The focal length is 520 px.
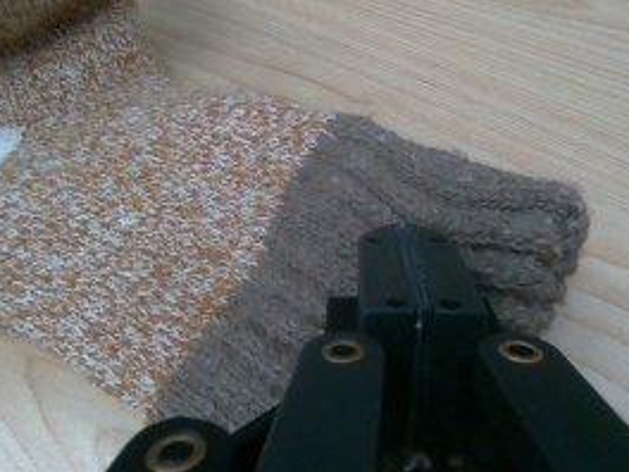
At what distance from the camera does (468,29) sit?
0.200 meters

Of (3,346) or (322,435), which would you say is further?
(3,346)

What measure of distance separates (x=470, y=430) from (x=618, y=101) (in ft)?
0.469

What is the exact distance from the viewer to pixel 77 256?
133 millimetres

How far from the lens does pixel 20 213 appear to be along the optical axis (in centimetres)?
14.4

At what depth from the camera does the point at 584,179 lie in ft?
0.496

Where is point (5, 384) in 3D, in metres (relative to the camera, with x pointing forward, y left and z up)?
(0.136, 0.078, -0.038)

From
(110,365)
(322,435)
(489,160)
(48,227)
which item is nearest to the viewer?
(322,435)

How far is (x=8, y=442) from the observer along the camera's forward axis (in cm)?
12.7

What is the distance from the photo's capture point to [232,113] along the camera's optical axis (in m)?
0.165

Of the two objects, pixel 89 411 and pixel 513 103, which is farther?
pixel 513 103

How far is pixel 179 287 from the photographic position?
0.403 ft

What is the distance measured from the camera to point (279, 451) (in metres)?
0.054

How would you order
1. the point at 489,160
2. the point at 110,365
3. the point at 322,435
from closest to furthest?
1. the point at 322,435
2. the point at 110,365
3. the point at 489,160

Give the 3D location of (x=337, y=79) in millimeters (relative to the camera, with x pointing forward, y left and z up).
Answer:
(191, -9, 57)

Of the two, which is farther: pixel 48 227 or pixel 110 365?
pixel 48 227

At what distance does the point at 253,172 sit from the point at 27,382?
7.9 centimetres

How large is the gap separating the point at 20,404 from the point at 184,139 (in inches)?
3.30

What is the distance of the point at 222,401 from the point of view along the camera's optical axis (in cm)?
9.8

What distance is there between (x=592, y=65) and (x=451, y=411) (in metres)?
0.156

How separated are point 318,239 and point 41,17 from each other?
0.135 metres

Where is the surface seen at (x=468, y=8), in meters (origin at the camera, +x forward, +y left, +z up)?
(0.208, -0.063, 0.093)

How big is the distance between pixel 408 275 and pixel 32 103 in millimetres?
161
